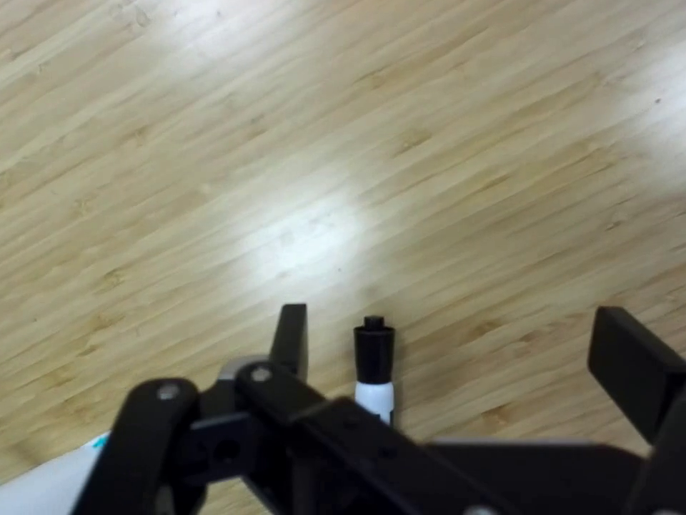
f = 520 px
[request] Of the two, the spot at pixel 677,62 and the spot at pixel 141,268, which is closest to the camera?
[reply] The spot at pixel 677,62
[request] Estimate how far the spot at pixel 623,468 lies from the mug at 51,481 in the physical scene.
[reply] Approx. 22.3 cm
[request] Which object has the greater depth, the mug at 51,481 or the spot at pixel 610,380?
[reply] The mug at 51,481
[request] Which would the camera see as farther away: the spot at pixel 246,476 or the spot at pixel 469,202?
[reply] The spot at pixel 469,202
[request] From this vantage point, how far off is the spot at pixel 573,195?
[reply] Approx. 22.0 cm
[request] Work out how far the spot at pixel 623,468 is from the camera's viewpoint.
[reply] Approx. 8.8 cm
